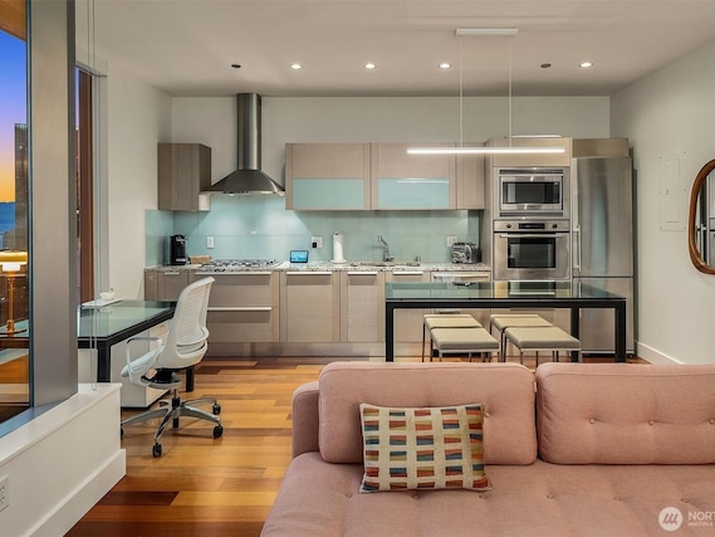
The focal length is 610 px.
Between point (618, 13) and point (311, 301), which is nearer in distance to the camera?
point (618, 13)

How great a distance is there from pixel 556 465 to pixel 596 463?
0.46 ft

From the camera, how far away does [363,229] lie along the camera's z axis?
6242 millimetres

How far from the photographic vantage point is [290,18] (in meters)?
3.85

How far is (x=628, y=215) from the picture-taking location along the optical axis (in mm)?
5466

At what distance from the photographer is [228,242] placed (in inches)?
247

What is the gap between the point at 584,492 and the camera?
6.19ft

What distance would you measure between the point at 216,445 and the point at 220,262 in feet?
9.49

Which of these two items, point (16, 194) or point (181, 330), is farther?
point (181, 330)

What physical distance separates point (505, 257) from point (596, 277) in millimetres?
833

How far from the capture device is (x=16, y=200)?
242 centimetres

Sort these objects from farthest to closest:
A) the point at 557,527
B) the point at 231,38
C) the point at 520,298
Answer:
the point at 231,38
the point at 520,298
the point at 557,527

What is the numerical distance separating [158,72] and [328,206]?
190 centimetres

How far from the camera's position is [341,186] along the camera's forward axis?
5896mm

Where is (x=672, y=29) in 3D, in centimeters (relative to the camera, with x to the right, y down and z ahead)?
(211, -160, 403)

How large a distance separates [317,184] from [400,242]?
1039 mm

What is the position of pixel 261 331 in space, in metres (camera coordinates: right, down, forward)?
(-0.89, 0.59, 5.72)

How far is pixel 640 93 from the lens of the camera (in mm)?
5425

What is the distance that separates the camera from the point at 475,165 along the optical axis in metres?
5.83

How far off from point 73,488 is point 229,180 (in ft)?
12.3

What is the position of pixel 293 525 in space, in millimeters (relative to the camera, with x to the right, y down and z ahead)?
(-178, 714, 1704)

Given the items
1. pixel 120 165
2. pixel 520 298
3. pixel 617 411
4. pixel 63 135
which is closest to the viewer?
pixel 617 411

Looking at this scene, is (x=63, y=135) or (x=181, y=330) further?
(x=181, y=330)
